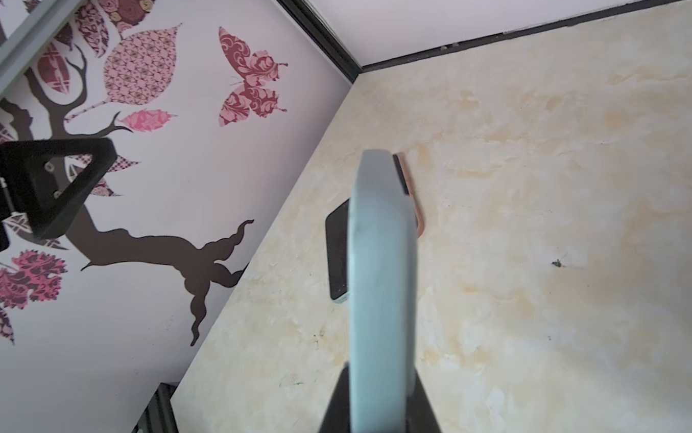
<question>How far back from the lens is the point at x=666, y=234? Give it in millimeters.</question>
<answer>238 millimeters.</answer>
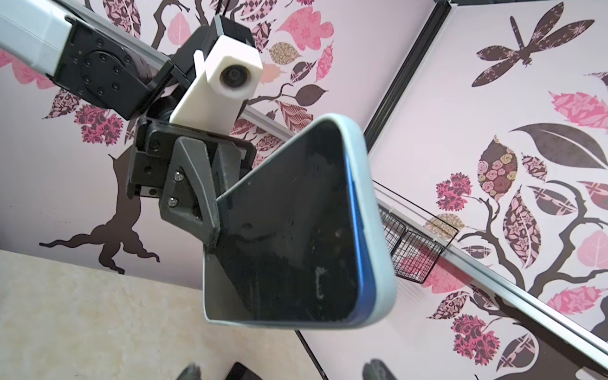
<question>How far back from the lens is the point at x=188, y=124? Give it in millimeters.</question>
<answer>250 millimeters.</answer>
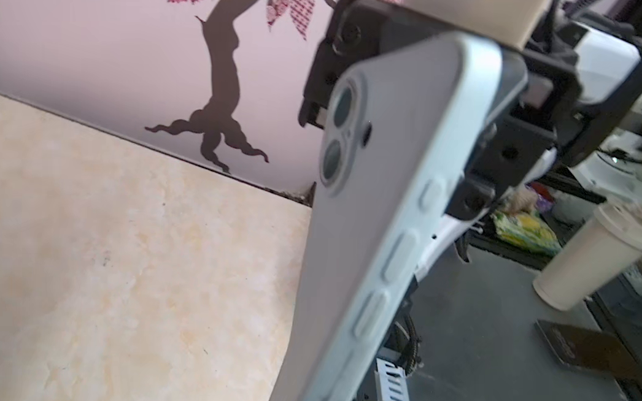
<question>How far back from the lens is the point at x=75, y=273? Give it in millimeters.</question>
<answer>469 millimeters.</answer>
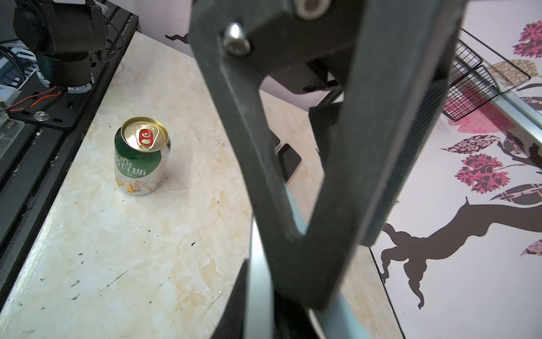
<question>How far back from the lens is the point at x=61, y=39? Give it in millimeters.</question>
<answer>249 millimeters.</answer>
